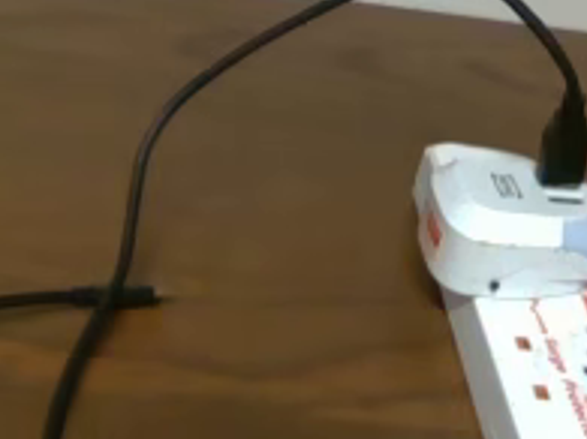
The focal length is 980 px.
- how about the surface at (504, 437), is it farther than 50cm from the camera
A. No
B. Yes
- A. No
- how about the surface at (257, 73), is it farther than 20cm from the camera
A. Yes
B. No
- A. Yes
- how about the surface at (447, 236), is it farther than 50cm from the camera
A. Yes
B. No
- B. No
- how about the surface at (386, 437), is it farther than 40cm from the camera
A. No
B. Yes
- A. No
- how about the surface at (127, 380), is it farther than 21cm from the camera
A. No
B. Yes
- B. Yes
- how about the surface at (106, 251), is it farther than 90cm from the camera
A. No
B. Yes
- A. No
